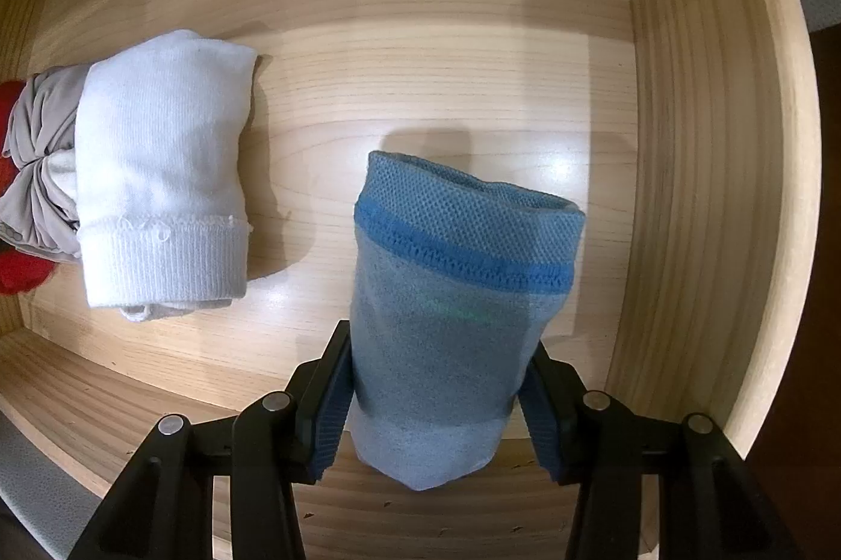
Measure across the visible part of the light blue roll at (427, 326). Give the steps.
Real span ~ 4.7 cm
Edge pixels: (351, 305), (532, 356)
Span in the image = sqrt((532 - 351)**2 + (356 - 305)**2) = 188 px
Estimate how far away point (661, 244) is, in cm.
11.2
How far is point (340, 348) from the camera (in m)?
0.097
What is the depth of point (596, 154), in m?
0.129
